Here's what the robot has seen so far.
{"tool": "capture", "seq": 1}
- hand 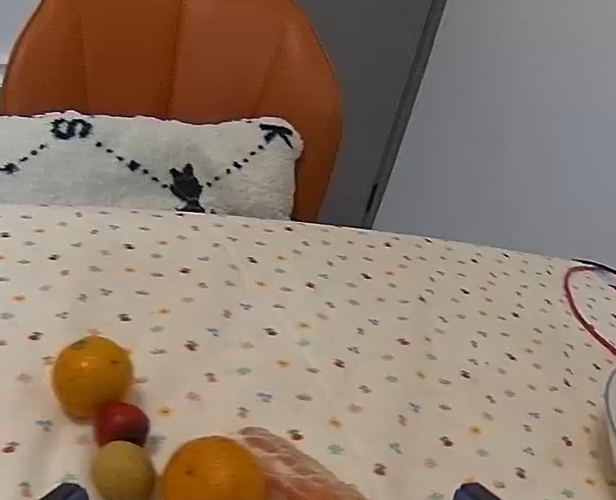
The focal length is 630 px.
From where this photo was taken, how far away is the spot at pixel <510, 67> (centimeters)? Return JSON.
{"estimate_cm": 158.3}
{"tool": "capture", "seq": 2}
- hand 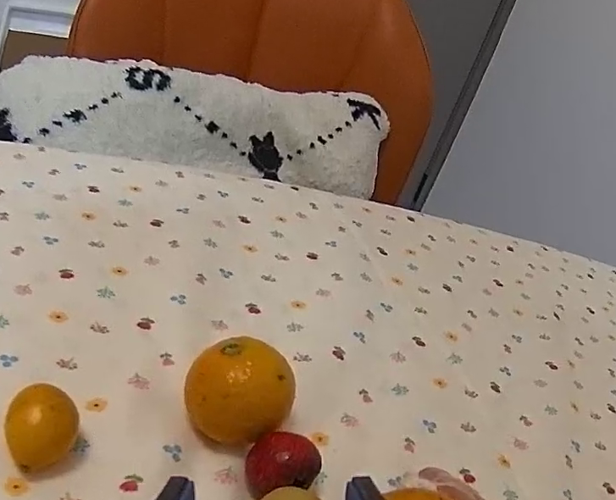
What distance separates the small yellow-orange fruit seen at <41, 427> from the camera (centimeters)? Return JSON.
{"estimate_cm": 17.5}
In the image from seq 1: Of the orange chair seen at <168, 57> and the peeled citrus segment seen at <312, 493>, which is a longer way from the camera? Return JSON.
{"estimate": "orange chair"}
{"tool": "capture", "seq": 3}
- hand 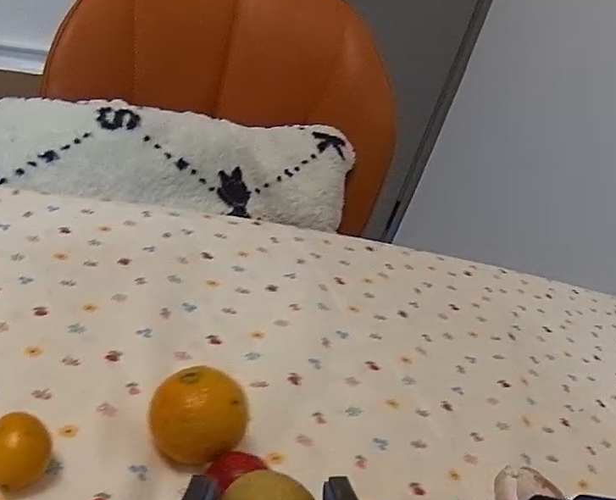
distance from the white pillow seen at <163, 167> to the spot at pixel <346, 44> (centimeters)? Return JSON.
{"estimate_cm": 34.0}
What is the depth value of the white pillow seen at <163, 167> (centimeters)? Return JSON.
{"estimate_cm": 69.3}
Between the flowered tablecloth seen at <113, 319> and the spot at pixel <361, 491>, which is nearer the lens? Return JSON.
{"estimate": "spot at pixel <361, 491>"}
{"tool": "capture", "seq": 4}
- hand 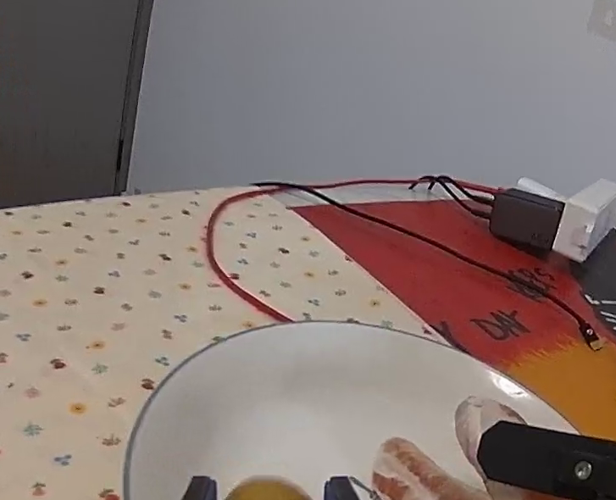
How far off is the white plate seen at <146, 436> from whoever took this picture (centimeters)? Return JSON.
{"estimate_cm": 21.0}
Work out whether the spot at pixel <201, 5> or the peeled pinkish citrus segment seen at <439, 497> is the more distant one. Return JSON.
{"estimate": "spot at pixel <201, 5>"}
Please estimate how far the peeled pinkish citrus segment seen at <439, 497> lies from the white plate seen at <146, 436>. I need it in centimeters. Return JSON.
{"estimate_cm": 11.7}
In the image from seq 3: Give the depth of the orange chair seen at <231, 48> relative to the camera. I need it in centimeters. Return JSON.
{"estimate_cm": 84.2}
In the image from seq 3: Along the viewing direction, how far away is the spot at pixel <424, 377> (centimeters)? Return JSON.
{"estimate_cm": 34.6}
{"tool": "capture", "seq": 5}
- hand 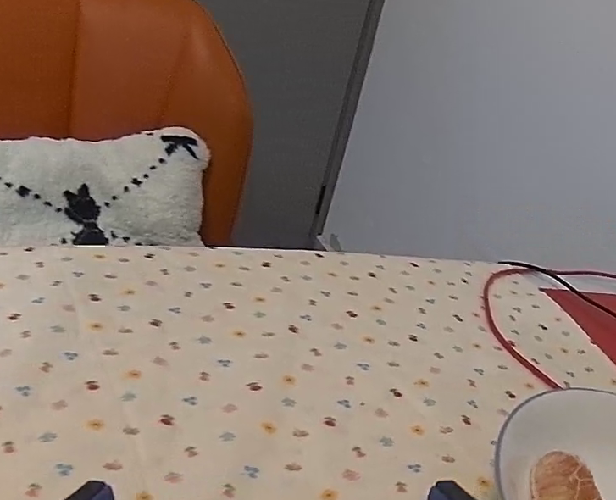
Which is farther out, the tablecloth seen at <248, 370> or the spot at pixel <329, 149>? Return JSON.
{"estimate": "spot at pixel <329, 149>"}
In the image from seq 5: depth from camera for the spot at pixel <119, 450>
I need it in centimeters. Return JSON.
{"estimate_cm": 27.8}
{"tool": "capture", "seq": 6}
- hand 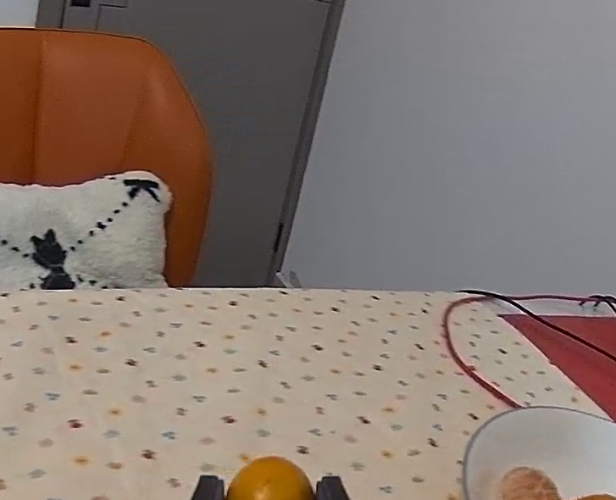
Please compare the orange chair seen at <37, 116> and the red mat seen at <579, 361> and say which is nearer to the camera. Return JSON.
{"estimate": "red mat"}
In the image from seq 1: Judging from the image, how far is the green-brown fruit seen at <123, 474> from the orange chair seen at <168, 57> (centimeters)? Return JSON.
{"estimate_cm": 75.2}
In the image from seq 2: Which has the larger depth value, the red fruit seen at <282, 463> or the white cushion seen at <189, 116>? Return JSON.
{"estimate": "white cushion"}
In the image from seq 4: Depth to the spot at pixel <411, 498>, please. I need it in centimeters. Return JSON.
{"estimate_cm": 23.5}
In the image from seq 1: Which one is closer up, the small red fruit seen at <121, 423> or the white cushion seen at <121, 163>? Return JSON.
{"estimate": "small red fruit"}
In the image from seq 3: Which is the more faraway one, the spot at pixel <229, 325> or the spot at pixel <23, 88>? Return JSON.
{"estimate": "spot at pixel <23, 88>"}
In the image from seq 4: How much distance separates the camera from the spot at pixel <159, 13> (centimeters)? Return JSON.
{"estimate_cm": 172.2}
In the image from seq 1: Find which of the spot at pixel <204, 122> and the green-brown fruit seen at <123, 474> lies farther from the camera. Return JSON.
{"estimate": "spot at pixel <204, 122>"}
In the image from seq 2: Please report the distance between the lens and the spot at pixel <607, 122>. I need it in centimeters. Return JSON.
{"estimate_cm": 137.7}
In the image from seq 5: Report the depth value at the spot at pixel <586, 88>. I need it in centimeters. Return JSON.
{"estimate_cm": 112.8}
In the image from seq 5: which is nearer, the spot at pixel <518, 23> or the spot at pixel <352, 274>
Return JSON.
{"estimate": "spot at pixel <352, 274>"}
